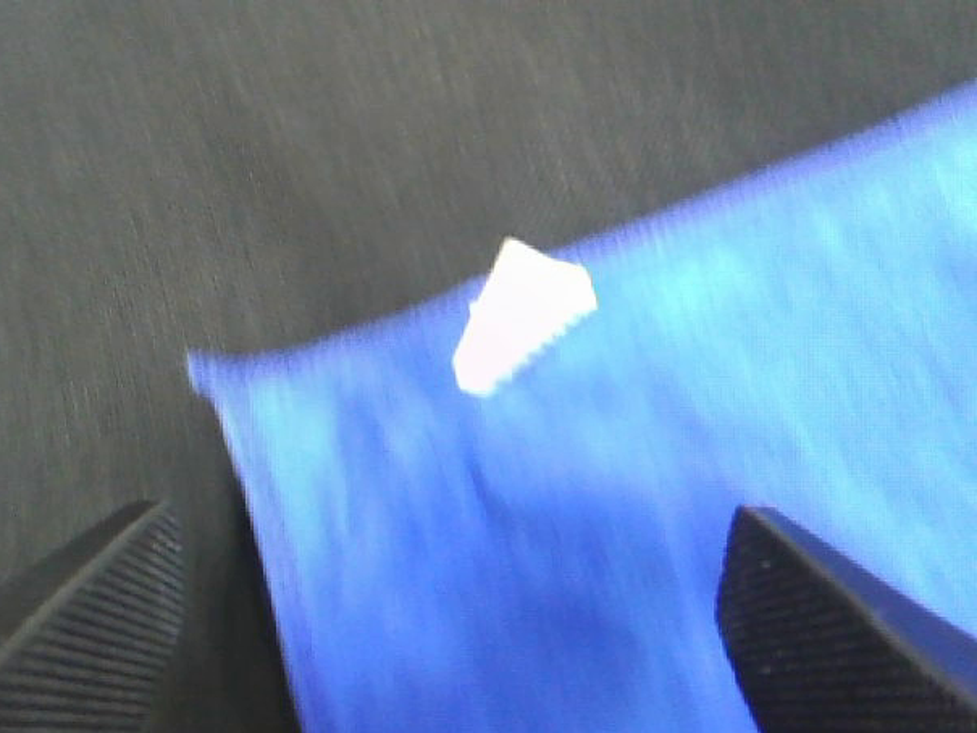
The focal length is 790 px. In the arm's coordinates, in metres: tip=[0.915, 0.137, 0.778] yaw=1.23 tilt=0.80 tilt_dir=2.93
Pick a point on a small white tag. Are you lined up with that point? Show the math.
Small white tag: pixel (520, 315)
Spot straight below the gripper: (479, 599)
Gap right in the image: about 0.010 m
Gap up in the image: about 0.063 m
Image right, in the arm's axes = (cos(yaw), sin(yaw)) = (cos(1.23), sin(1.23)) = (0.334, 0.942)
Image up, in the arm's axes = (-sin(yaw), cos(yaw)) = (-0.942, 0.334)
Move = gap right * image right + gap up * image up = 0.010 * (0.334, 0.942) + 0.063 * (-0.942, 0.334) = (-0.056, 0.030) m
New position = tip + move = (0.915, 0.137) + (-0.056, 0.030) = (0.859, 0.167) m
Length of the move = sqrt((-0.056)^2 + 0.030^2) = 0.064 m
Lined up (within 0.02 m)? 0.064 >= 0.02, so no
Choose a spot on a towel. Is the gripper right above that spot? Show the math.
Towel: pixel (477, 535)
Spot straight below the gripper: (479, 599)
Gap right in the image: about -0.001 m
Gap up in the image: about 0.012 m
Image right, in the arm's axes = (cos(yaw), sin(yaw)) = (cos(1.23), sin(1.23)) = (0.334, 0.942)
Image up, in the arm's axes = (-sin(yaw), cos(yaw)) = (-0.942, 0.334)
Move = gap right * image right + gap up * image up = -0.001 * (0.334, 0.942) + 0.012 * (-0.942, 0.334) = (-0.012, 0.003) m
New position = tip + move = (0.915, 0.137) + (-0.012, 0.003) = (0.903, 0.140) m
Length of the move = sqrt((-0.012)^2 + 0.003^2) = 0.012 m
Lined up (within 0.02 m)? 0.012 < 0.02, so yes
